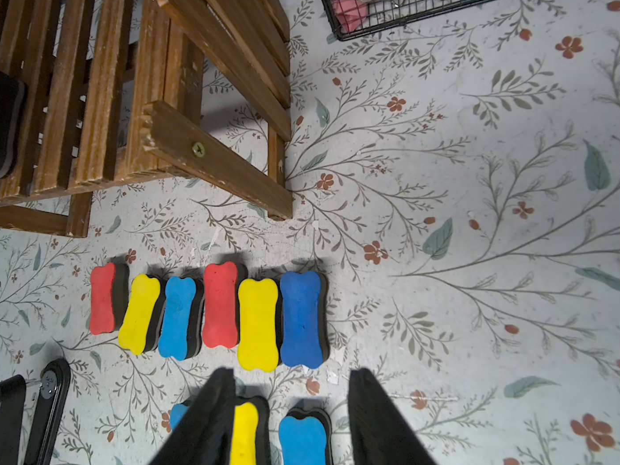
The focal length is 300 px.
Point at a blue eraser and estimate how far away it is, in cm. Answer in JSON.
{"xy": [303, 288], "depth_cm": 24.7}
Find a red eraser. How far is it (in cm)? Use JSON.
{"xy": [223, 277], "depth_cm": 27.9}
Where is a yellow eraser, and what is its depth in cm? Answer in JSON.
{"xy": [258, 293], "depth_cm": 26.3}
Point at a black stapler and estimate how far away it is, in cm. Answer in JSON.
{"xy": [7, 394], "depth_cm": 30.2}
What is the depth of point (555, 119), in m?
0.224
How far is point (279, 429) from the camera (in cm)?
23.6
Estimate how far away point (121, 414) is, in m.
0.315
